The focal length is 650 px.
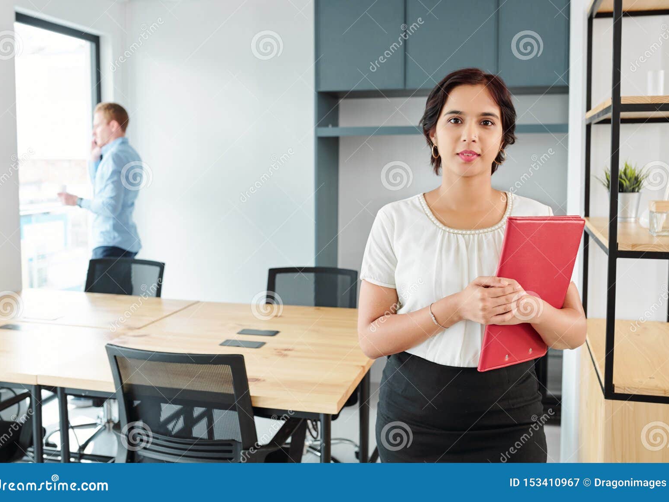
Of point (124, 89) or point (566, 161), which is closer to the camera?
point (566, 161)

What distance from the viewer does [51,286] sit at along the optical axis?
175 inches

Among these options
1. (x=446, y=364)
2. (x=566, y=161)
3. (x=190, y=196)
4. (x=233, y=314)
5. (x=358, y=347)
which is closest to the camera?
(x=446, y=364)

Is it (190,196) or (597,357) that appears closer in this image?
(597,357)

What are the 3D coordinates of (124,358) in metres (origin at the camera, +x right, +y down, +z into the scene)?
(-0.62, 0.32, 1.91)

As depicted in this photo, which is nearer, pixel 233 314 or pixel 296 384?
pixel 296 384

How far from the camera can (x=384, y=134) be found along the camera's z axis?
3.87 meters

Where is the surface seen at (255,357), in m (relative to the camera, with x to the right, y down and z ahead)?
(-0.29, 0.39, 2.36)

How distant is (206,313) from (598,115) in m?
1.91

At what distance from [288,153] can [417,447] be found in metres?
3.39

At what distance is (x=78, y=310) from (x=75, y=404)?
46.2 inches

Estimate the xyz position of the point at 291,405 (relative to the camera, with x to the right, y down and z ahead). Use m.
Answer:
(-0.13, 0.47, 1.96)

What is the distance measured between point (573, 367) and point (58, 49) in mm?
3786

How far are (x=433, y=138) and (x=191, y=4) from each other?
3763 mm

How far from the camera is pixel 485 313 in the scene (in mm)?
1267

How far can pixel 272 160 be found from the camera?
461 centimetres

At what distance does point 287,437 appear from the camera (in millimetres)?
2162

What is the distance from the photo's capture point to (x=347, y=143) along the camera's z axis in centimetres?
442

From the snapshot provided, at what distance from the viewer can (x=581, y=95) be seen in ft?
9.25

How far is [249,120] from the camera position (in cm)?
463

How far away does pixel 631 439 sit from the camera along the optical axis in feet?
6.18

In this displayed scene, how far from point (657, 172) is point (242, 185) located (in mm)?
2887

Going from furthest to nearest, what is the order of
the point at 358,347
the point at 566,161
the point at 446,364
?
the point at 566,161, the point at 358,347, the point at 446,364
